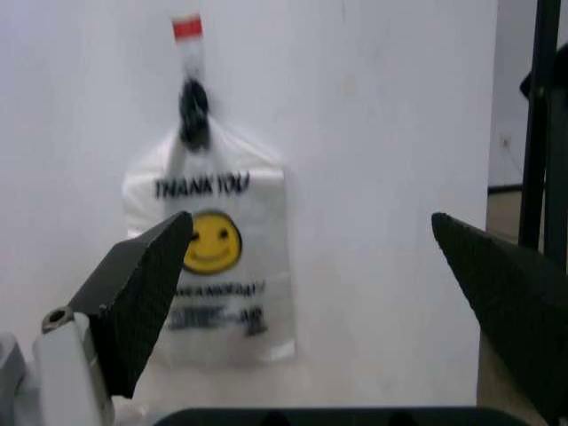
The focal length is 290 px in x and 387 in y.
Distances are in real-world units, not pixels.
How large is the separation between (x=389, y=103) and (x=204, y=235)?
0.377 meters

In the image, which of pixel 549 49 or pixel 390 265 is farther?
pixel 549 49

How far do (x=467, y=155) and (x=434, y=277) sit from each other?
176 mm

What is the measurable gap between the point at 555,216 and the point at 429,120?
0.557 m

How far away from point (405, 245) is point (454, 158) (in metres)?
0.144

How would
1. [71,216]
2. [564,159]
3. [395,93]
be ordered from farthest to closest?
[564,159] > [71,216] > [395,93]

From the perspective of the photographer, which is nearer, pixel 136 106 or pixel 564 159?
pixel 136 106

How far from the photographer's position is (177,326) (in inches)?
22.15

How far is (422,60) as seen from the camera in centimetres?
49.0

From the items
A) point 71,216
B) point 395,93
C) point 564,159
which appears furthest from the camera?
point 564,159

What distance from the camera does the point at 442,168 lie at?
0.515 m

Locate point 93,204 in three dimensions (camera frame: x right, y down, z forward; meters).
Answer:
(-0.364, -0.015, 0.560)

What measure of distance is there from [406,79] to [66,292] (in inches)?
28.73

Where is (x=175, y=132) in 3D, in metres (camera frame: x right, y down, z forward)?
(-0.190, -0.111, 0.522)

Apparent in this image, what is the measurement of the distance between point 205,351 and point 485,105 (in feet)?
2.027

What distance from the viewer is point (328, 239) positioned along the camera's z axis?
54.4 centimetres

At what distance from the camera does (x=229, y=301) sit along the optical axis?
549 millimetres

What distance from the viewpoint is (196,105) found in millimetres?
499

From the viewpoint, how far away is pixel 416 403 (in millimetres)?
576

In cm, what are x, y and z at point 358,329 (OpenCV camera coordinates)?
(15.5, 17.0, 56.8)

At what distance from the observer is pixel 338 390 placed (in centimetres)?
59.1

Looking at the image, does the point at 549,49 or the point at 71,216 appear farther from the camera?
the point at 549,49

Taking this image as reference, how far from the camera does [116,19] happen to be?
0.507 m
